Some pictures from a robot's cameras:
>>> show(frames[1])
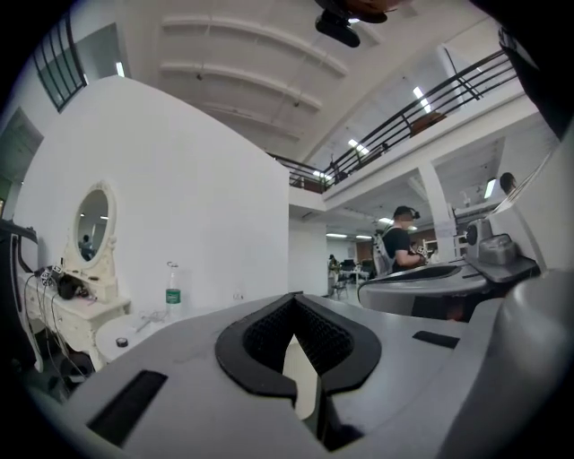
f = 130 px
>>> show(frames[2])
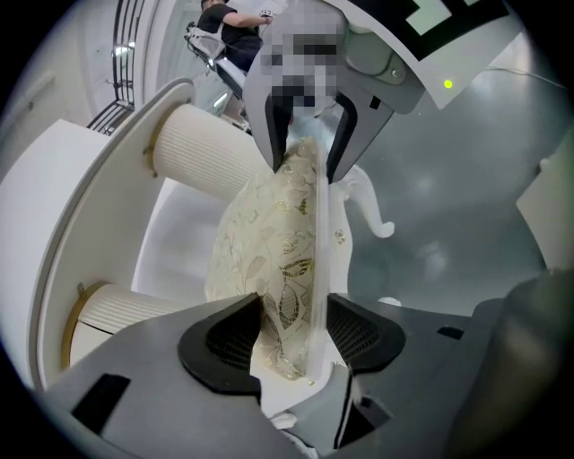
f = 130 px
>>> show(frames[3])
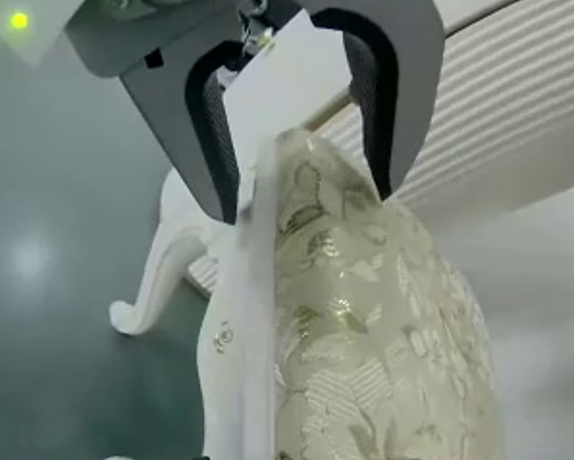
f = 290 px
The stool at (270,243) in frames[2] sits 0.10 meters from the camera.
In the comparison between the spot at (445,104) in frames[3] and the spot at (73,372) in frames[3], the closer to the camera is the spot at (445,104) in frames[3].
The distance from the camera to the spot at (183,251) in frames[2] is 0.56 meters.
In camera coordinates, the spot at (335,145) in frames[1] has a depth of 5.31 meters.
